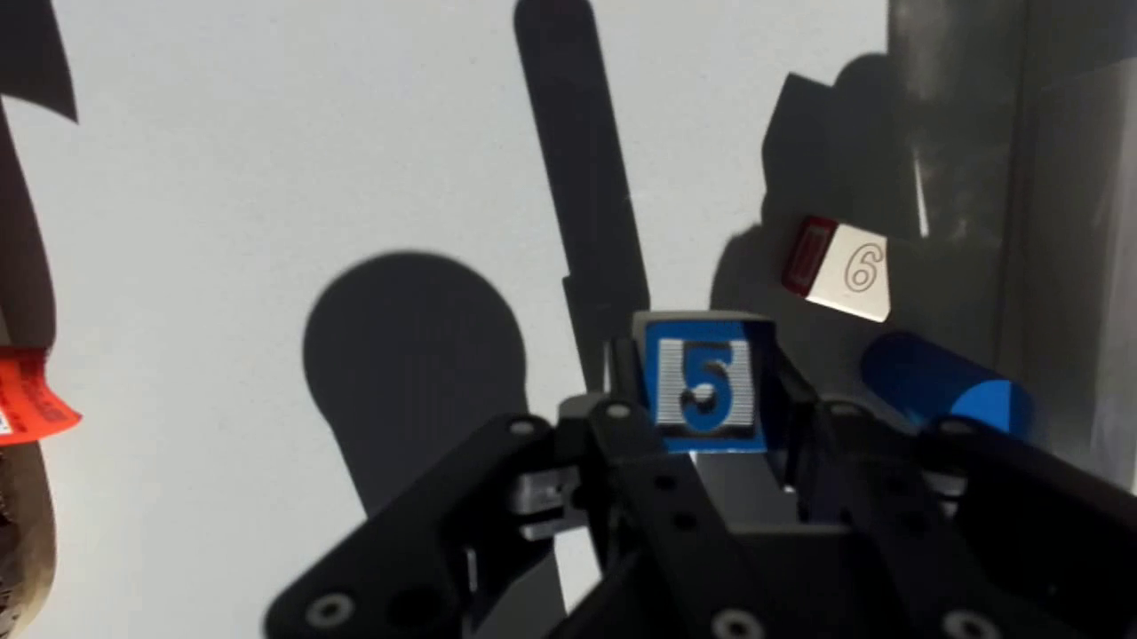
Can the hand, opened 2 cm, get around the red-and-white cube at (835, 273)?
no

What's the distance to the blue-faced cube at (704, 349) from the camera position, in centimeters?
14.5 cm

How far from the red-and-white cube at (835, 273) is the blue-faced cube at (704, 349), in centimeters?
10.7 cm

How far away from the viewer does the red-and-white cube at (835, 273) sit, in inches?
9.0 in

